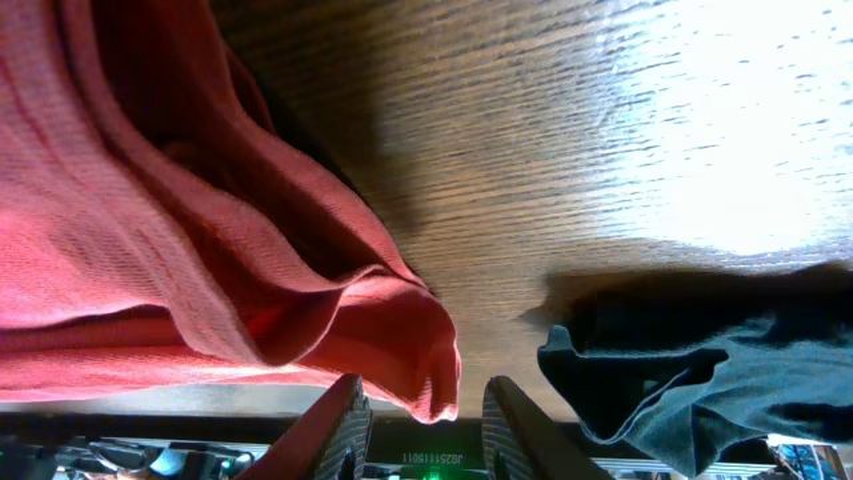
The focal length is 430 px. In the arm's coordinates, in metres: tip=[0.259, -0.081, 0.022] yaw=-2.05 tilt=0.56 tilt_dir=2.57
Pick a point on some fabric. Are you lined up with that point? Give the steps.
Fabric: at (203, 267)
Going straight down, the gripper lands at: (430, 266)
Error right in the image ≈ -0.029 m
Error up in the image ≈ 0.048 m
Image right, in the arm's axes = (cos(yaw), sin(yaw)) = (cos(-2.05), sin(-2.05)) = (-0.461, -0.887)
Image up, in the arm's axes = (-sin(yaw), cos(yaw)) = (0.887, -0.461)
Move = error right * image right + error up * image up = -0.029 * (-0.461, -0.887) + 0.048 * (0.887, -0.461) = (0.056, 0.004) m
Target = tip + move = (0.259, -0.081) + (0.056, 0.004) = (0.315, -0.077) m
Distance to move = sqrt(0.056^2 + 0.004^2) = 0.056 m
Lined up (within 0.02 m)? 0.056 >= 0.02, so no
